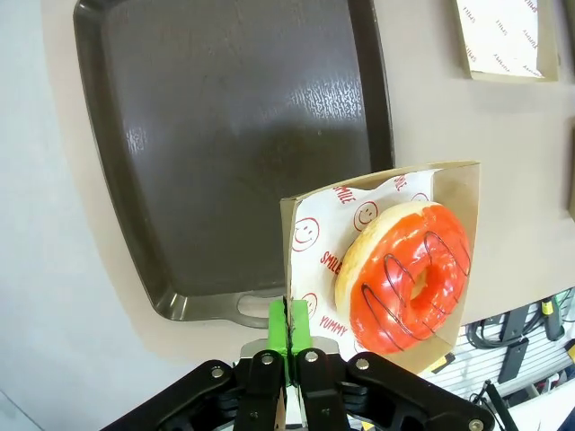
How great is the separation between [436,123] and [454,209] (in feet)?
0.542

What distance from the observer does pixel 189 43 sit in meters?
0.272

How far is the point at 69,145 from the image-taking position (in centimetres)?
31.4

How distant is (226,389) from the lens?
8.9 cm

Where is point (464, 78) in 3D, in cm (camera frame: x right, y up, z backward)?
(18.4, 14.7, -28.1)

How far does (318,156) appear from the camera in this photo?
12.31 inches

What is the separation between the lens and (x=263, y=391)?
0.279 ft

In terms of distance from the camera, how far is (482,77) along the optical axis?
0.272 m

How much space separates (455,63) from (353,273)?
0.873 ft

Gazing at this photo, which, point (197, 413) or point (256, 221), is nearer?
point (197, 413)

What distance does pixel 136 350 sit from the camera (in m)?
0.431

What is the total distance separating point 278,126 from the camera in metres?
0.302

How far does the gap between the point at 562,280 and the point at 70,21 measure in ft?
2.510

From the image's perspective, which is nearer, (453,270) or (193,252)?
(453,270)

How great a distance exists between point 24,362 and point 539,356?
4.195 feet

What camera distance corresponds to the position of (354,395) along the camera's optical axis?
0.093m

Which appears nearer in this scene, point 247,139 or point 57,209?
point 247,139

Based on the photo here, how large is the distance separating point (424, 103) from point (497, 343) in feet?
2.033

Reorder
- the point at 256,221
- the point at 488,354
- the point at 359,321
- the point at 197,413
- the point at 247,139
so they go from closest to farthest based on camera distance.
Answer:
the point at 197,413 → the point at 359,321 → the point at 247,139 → the point at 256,221 → the point at 488,354

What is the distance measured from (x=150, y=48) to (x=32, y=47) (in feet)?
0.584

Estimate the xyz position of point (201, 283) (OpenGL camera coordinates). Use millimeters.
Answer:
(-101, -76, -373)

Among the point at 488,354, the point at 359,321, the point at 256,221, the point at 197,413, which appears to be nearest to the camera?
the point at 197,413

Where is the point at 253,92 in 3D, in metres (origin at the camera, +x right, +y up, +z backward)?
(-0.031, 0.120, -0.290)
